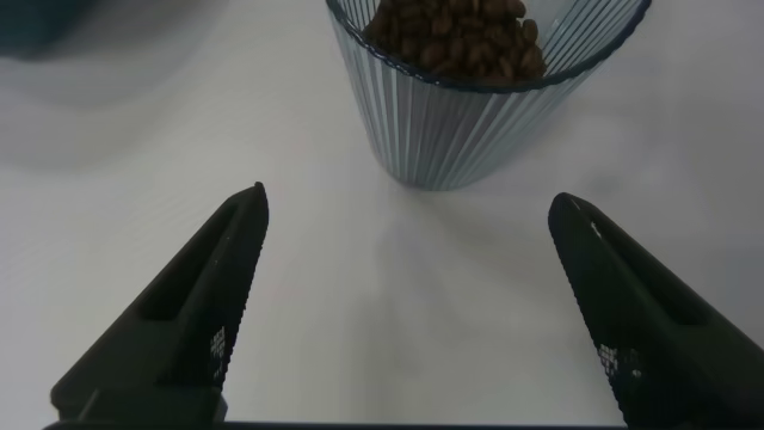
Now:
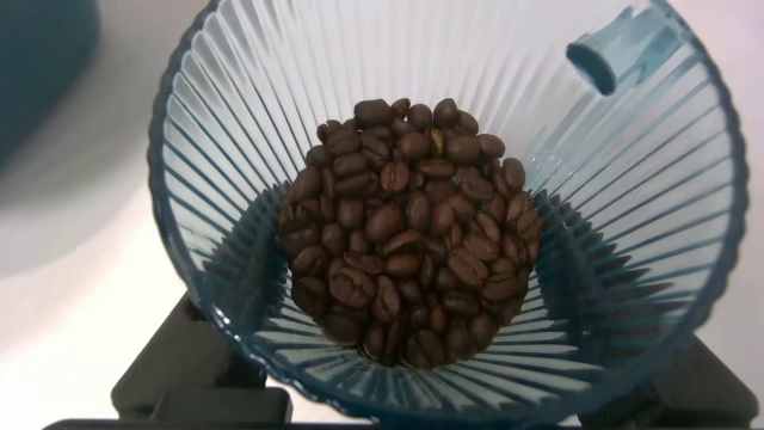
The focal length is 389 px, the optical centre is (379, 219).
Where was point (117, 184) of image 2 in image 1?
[184, 36]
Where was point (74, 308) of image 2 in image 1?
[155, 136]
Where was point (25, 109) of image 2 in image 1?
out of view
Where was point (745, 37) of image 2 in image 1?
out of view
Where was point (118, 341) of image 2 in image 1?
[193, 162]
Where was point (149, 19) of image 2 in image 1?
out of view
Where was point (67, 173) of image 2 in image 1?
[139, 25]
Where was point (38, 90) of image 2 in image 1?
out of view
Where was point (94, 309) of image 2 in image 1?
[172, 138]
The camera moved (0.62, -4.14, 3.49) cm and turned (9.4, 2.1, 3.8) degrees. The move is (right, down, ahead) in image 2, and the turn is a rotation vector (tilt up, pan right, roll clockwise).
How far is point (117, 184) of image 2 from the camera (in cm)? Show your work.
In image 1: (184, 36)
Lens distortion: small
With the camera's turn undone = (184, 36) rotated by (-9.4, -2.1, -3.8) degrees = (169, 119)
Disparity in y = 119 − 184 = -65 px
Pixels from centre = 119 − 219 = -100 px
Depth = (focal length × move down − pixels from centre × move ahead) ÷ disparity = (389 × (-4.14) − (-100) × 3.49) ÷ (-65) = (-1610.46 − (-349)) ÷ (-65) = -1261.46 ÷ (-65) = 19.4 cm
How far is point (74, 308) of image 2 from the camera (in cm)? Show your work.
In image 1: (155, 136)
Lens distortion: small
With the camera's turn undone = (155, 136) rotated by (-9.4, -2.1, -3.8) degrees = (137, 215)
Disparity in y = 215 − 308 = -93 px
Pixels from centre = 215 − 219 = -4 px
Depth = (focal length × move down − pixels from centre × move ahead) ÷ disparity = (389 × (-4.14) − (-4) × 3.49) ÷ (-93) = (-1610.46 − (-13.96)) ÷ (-93) = -1596.5 ÷ (-93) = 17.2 cm
